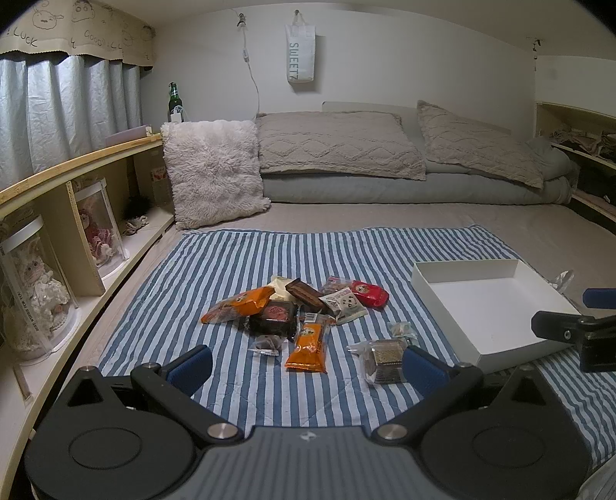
[INFO] the surface at column 196, row 395 depth from viewpoint: 0.333 m
[INFO] nearer to lens (the surface at column 319, row 167 / the surface at column 223, row 269): The surface at column 223, row 269
[INFO] the surface at column 518, row 387 vs the surface at column 458, row 75 farther: The surface at column 458, row 75
[INFO] the surface at column 369, row 355 distance from viewpoint: 0.386 m
[INFO] the surface at column 433, row 417 observed depth: 0.064 m
